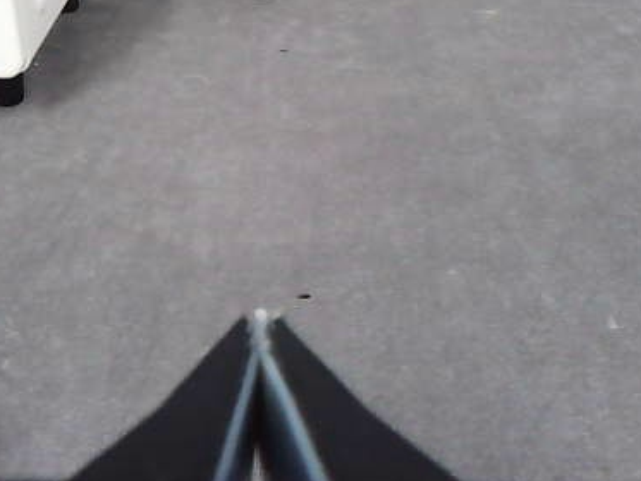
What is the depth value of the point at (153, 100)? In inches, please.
17.5

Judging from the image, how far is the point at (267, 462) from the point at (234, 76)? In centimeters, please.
38.8

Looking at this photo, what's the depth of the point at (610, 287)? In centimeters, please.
34.3

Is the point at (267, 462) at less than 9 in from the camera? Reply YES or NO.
YES.

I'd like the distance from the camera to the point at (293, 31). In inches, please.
21.3

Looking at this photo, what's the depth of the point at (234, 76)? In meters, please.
0.478

